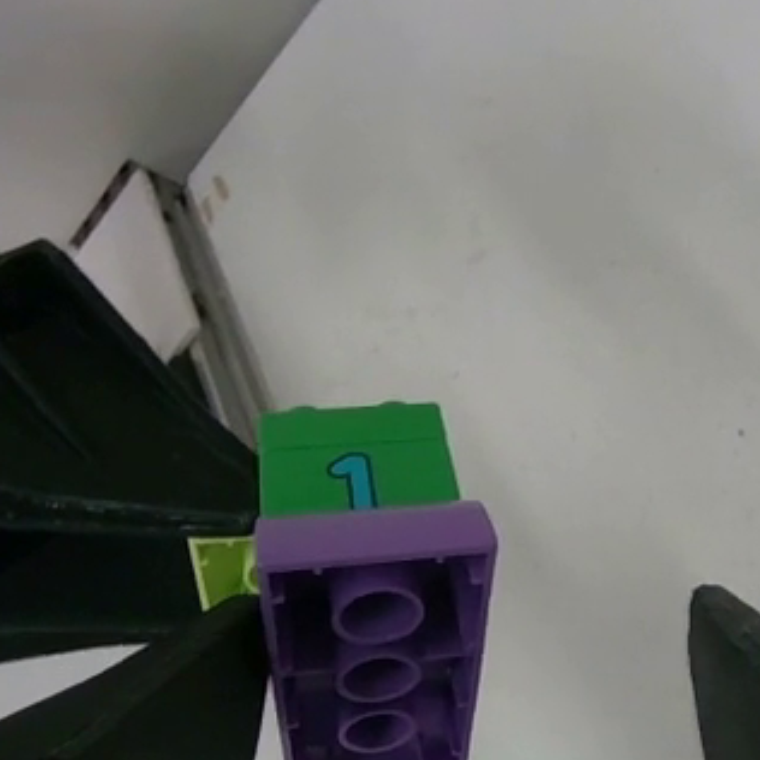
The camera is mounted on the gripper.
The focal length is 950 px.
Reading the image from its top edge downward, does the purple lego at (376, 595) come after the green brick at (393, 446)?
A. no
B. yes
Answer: B
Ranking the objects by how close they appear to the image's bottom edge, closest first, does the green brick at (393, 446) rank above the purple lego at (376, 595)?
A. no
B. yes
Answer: A
